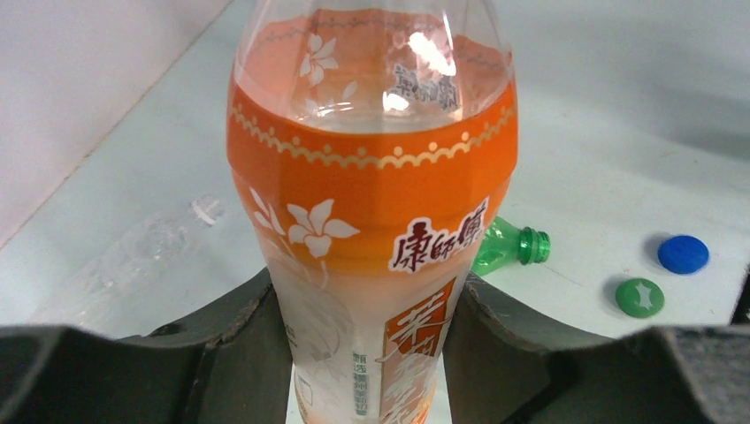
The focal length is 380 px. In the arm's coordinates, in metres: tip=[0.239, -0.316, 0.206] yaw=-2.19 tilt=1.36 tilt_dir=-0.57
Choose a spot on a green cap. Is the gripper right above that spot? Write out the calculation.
Green cap: pixel (639, 296)
Where the gripper would land: (371, 257)
Error right in the picture ≈ 0.163 m
Error up in the picture ≈ 0.019 m, after correcting for the viewing angle (in raw pixels, the point is below the landing spot)
Picture right, in the arm's axes = (cos(yaw), sin(yaw)) = (cos(-2.19), sin(-2.19)) = (-0.580, -0.814)
Picture up, in the arm's axes = (-sin(yaw), cos(yaw)) = (0.814, -0.580)
Move = error right · picture right + error up · picture up = 0.163 · (-0.580, -0.814) + 0.019 · (0.814, -0.580) = (-0.079, -0.144) m
Goal = tip + move = (0.239, -0.316) + (-0.079, -0.144) = (0.160, -0.460) m
Distance to move = √((-0.079)² + (-0.144)²) = 0.164 m
Lined up (within 0.02 m)? 0.164 ≥ 0.02, so no
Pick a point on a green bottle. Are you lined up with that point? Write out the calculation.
Green bottle: pixel (511, 245)
Where the gripper would land: (371, 257)
Error right in the picture ≈ 0.076 m
Error up in the picture ≈ 0.064 m
Picture right, in the arm's axes = (cos(yaw), sin(yaw)) = (cos(-2.19), sin(-2.19)) = (-0.580, -0.814)
Picture up, in the arm's axes = (-sin(yaw), cos(yaw)) = (0.814, -0.580)
Move = error right · picture right + error up · picture up = 0.076 · (-0.580, -0.814) + 0.064 · (0.814, -0.580) = (0.008, -0.099) m
Goal = tip + move = (0.239, -0.316) + (0.008, -0.099) = (0.247, -0.415) m
Distance to move = √(0.008² + (-0.099)²) = 0.099 m
Lined up (within 0.02 m)? 0.099 ≥ 0.02, so no
